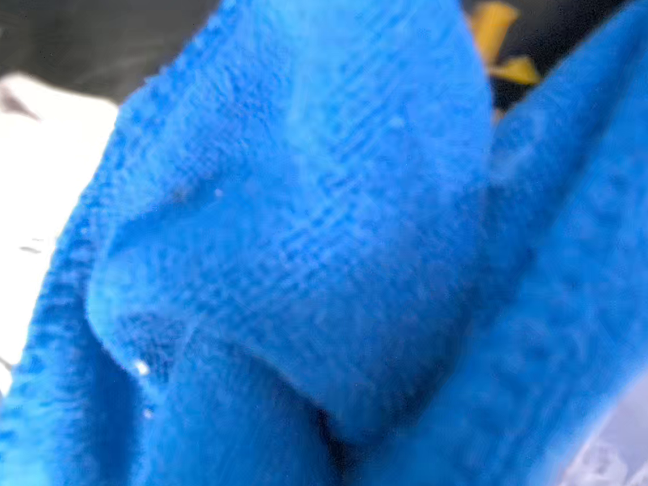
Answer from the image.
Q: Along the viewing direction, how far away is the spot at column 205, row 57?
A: About 0.062 m.
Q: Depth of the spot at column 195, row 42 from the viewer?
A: About 0.061 m.
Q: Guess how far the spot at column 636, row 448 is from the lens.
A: About 0.116 m.
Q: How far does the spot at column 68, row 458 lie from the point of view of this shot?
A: About 0.076 m.
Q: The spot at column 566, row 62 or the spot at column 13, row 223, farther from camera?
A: The spot at column 13, row 223.
